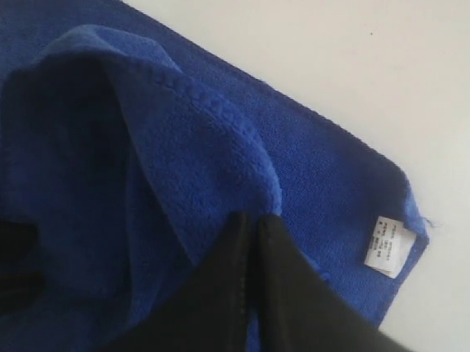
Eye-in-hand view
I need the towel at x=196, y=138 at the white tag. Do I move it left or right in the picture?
Right

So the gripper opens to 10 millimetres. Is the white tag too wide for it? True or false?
True

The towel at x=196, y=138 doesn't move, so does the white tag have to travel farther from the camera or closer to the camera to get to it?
Closer

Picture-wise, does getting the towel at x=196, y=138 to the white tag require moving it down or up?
Down

